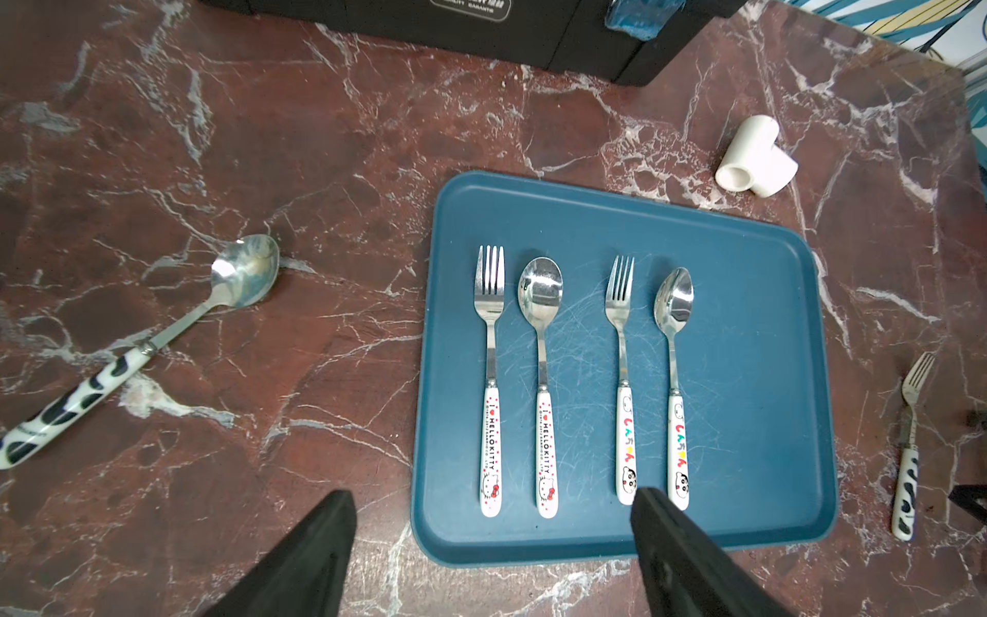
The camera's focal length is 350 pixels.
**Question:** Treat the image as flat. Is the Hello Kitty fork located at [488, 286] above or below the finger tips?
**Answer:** above

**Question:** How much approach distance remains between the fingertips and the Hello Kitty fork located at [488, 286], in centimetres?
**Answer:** 18.2 cm

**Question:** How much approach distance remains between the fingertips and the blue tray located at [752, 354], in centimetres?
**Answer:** 20.6 cm

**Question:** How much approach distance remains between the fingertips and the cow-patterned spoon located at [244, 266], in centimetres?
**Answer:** 13.9 cm

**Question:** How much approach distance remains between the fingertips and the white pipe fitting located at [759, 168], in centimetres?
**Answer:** 27.9 cm

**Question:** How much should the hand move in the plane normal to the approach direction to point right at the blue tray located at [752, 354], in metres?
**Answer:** 0.242 m right, 0.094 m down

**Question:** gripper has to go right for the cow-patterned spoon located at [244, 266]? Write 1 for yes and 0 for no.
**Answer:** 0

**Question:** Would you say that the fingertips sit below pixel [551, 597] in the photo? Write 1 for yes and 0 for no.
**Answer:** 0

